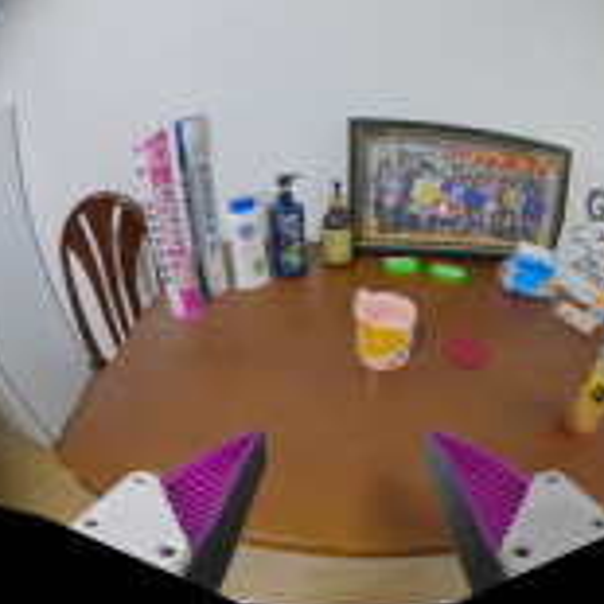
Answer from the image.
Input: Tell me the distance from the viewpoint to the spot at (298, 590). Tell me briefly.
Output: About 95.2 cm.
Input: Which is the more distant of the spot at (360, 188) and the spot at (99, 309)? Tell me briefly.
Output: It would be the spot at (99, 309).
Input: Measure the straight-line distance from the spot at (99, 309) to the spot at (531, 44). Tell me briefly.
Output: About 155.4 cm.
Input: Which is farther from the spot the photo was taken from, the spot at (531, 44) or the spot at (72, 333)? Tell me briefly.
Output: The spot at (72, 333) sits farther back.
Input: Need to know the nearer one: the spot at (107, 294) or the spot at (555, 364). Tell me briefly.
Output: The spot at (555, 364), I think.
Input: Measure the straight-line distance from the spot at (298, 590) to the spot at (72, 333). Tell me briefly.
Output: 140.5 cm or so.
